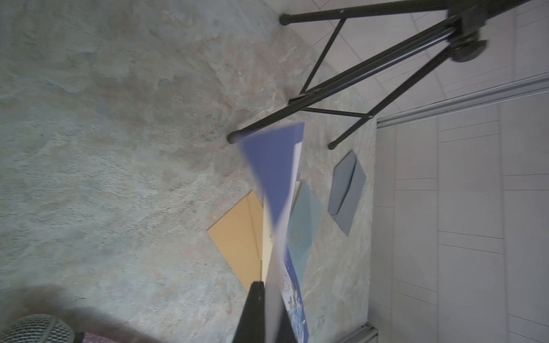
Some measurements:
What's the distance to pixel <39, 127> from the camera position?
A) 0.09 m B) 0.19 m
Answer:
B
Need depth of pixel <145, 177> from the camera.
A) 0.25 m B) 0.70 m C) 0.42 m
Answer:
A
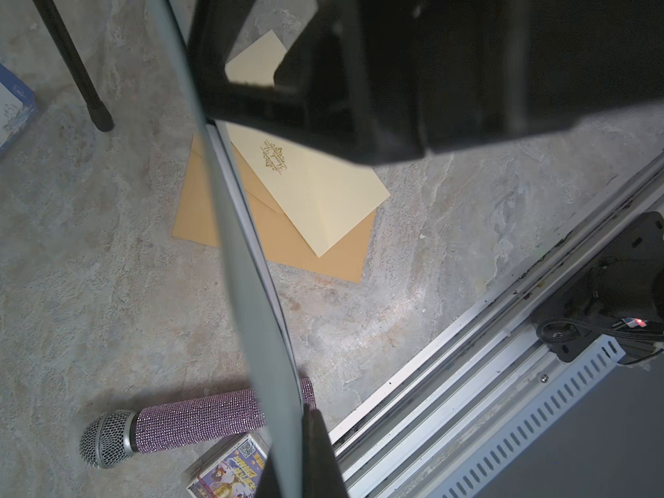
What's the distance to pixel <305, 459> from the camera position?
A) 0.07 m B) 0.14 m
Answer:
A
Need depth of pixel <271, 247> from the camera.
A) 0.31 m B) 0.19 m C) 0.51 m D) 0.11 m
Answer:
A
